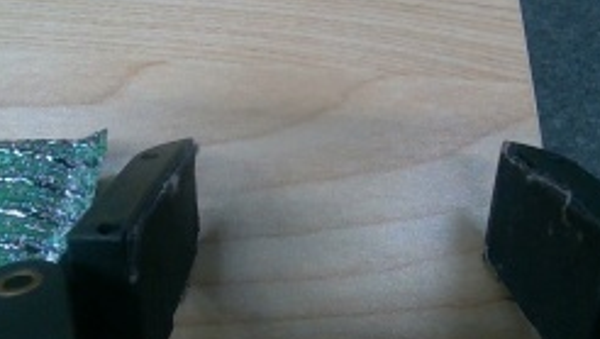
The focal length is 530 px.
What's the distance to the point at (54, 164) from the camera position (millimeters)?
114
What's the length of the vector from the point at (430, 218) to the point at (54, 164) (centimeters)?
8.1
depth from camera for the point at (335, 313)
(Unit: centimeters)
10.2
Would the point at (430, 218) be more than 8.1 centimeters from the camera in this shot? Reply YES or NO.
YES
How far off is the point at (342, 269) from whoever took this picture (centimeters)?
10.6
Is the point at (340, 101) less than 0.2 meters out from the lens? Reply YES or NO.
YES
